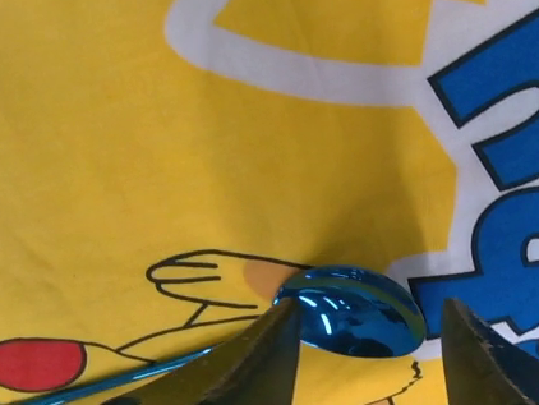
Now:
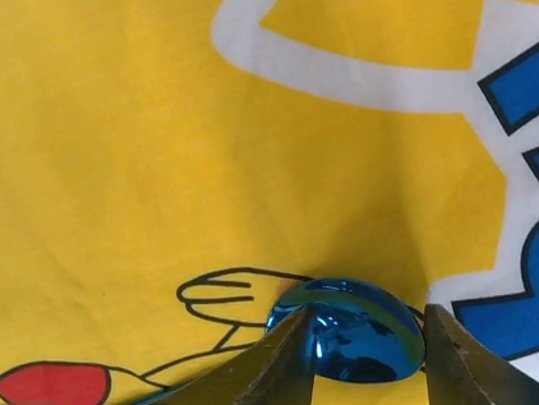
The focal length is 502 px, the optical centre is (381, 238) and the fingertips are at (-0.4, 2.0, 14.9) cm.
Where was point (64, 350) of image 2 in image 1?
[39, 328]
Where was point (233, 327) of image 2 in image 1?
[202, 305]
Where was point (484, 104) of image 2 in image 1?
[434, 98]
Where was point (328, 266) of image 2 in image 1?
[291, 248]
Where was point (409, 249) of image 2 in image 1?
[366, 232]
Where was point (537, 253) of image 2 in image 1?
[486, 236]
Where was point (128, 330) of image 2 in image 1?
[100, 308]
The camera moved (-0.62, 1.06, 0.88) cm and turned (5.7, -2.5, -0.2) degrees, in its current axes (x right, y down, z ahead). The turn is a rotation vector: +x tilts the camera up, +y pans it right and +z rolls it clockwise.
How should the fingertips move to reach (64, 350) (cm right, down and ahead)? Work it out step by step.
Same point in image 1: (39, 328)
Lens distortion: small
Corrected for the turn = (39, 328) rotated by (-5.7, 2.5, 0.2) degrees = (63, 376)
Parallax in y = 376 - 350 = 26 px
Pixels from centre = 376 - 238 = 138 px
Depth = (focal length * move down - pixels from centre * move ahead) / parallax = (502 * 1.06 - 138 * 0.88) / 26 = (532.12 - 121.44) / 26 = 410.68 / 26 = 15.8 cm
Right of the camera = (x - centre x) * depth / focal length = (64 - 381) * 15.8 / 502 = -10.0 cm
Down from the camera = (y - centre y) * depth / focal length = (350 - 238) * 15.8 / 502 = 3.5 cm
From the fingertips = (right, down, depth) - fingertips = (-10.0, 3.5, 15.8) - (-0.4, 2.0, 14.9) = (-9.6, 1.5, 0.9) cm
Is that point where the fingertips would close? no
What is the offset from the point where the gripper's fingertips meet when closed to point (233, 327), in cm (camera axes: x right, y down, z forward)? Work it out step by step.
Same point in image 1: (202, 305)
Lens distortion: small
Corrected for the turn = (202, 305) rotated by (-5.7, 2.5, 0.2) degrees = (223, 355)
Parallax in y = 355 - 327 = 28 px
Pixels from centre = 355 - 238 = 117 px
Depth = (focal length * move down - pixels from centre * move ahead) / parallax = (502 * 1.06 - 117 * 0.88) / 28 = (532.12 - 102.96) / 28 = 429.16 / 28 = 15.3 cm
Right of the camera = (x - centre x) * depth / focal length = (233 - 381) * 15.3 / 502 = -4.5 cm
Down from the camera = (y - centre y) * depth / focal length = (327 - 238) * 15.3 / 502 = 2.7 cm
From the fingertips = (right, down, depth) - fingertips = (-4.5, 2.7, 15.3) - (-0.4, 2.0, 14.9) = (-4.1, 0.7, 0.4) cm
Is that point where the fingertips would close? maybe
